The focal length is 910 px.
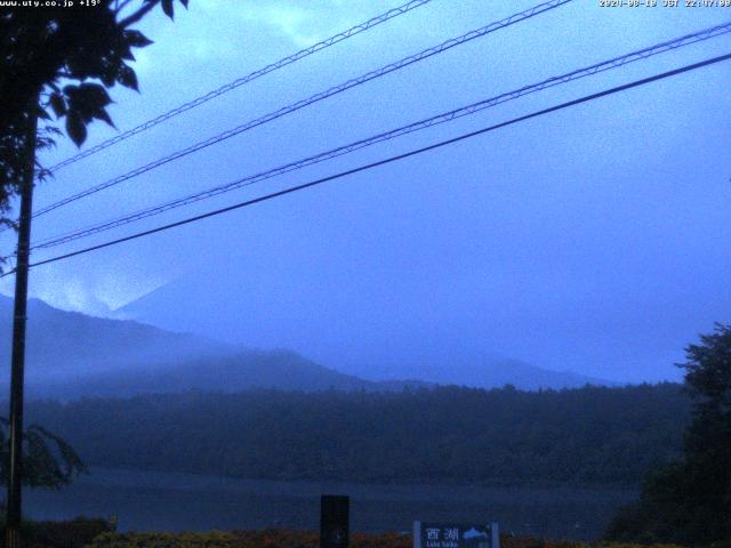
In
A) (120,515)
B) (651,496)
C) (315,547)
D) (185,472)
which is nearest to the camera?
(315,547)

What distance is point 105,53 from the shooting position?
4.74m

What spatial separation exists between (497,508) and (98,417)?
30185mm

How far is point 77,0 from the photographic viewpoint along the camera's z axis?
13.4ft

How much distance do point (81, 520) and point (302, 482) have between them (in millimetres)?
17462

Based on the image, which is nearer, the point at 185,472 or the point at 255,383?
the point at 185,472

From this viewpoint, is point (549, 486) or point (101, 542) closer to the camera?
point (101, 542)

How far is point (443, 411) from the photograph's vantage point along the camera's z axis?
37.8 m

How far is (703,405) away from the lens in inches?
789

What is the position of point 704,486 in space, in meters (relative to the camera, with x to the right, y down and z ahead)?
(7.13, 4.48, 19.17)

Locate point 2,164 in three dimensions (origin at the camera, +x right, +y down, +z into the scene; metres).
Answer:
(-2.50, -0.75, 6.28)

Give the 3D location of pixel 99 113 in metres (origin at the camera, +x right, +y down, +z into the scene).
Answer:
(-1.36, -0.82, 4.67)

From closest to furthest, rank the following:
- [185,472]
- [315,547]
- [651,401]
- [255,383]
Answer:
[315,547]
[651,401]
[185,472]
[255,383]

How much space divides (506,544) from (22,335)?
25.6 feet

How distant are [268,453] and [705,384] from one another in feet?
72.5

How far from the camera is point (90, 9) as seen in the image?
13.0 feet

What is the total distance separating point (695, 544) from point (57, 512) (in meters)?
19.5

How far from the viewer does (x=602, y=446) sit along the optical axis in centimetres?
2812

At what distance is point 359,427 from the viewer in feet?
126

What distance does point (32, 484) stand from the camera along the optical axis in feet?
53.2

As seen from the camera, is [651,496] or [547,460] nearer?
[651,496]

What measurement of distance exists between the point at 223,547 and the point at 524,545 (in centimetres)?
436

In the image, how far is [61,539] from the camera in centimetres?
1580
